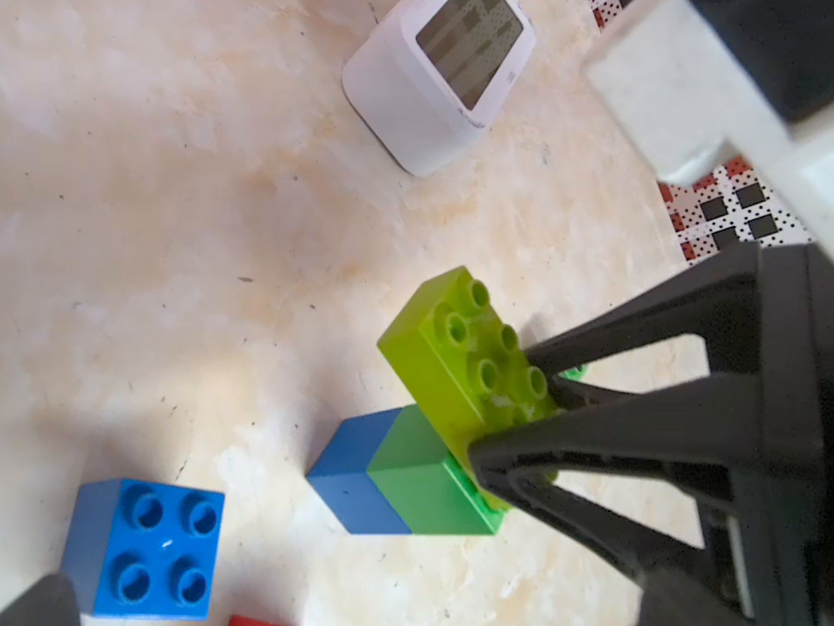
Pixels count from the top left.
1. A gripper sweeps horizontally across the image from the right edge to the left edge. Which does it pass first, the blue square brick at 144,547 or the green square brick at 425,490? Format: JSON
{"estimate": "the green square brick"}
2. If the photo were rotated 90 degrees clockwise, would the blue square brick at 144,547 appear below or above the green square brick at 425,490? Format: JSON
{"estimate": "above"}
